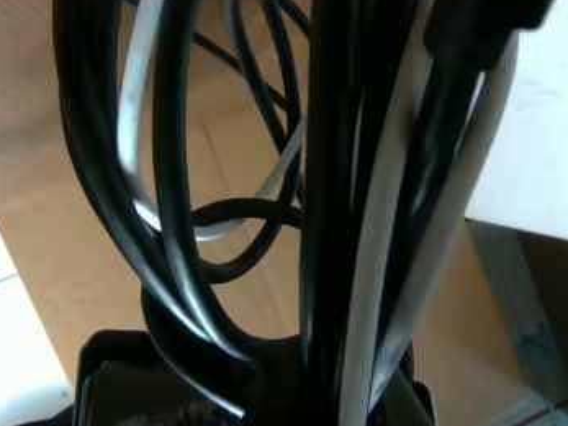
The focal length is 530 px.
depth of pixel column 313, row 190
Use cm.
Looks like 7.7 centimeters.
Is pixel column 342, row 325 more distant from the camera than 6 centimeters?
Yes.
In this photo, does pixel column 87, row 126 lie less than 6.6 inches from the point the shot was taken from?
Yes.
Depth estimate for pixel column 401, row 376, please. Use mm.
I'd estimate 81 millimeters.
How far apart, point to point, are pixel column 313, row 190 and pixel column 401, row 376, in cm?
Roughly 3.2 centimeters in a straight line.
